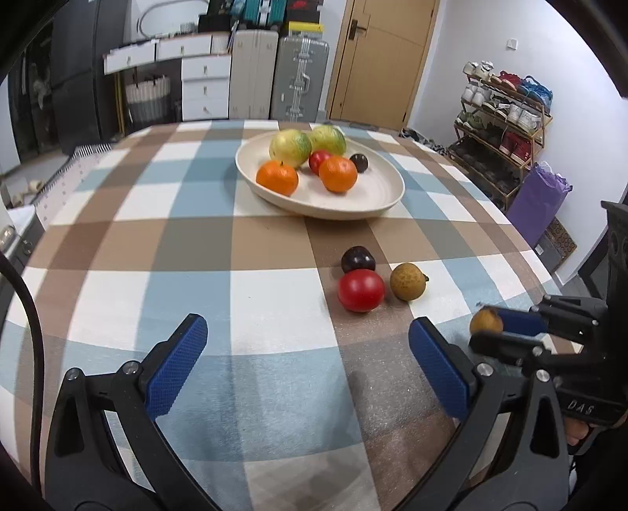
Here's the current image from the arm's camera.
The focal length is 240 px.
Question: Check whether the width of the small red fruit at (360,288) is under 6 cm.
Answer: Yes.

Question: Say which is more distant from the camera: the small red fruit at (360,288) or the big plate at (378,188).
Answer: Probably the big plate.

Question: Estimate how far from the lens the greener speckled round fruit at (408,281) is. (in cm) A rough figure will do.
Answer: The camera is 19 cm from the greener speckled round fruit at (408,281).

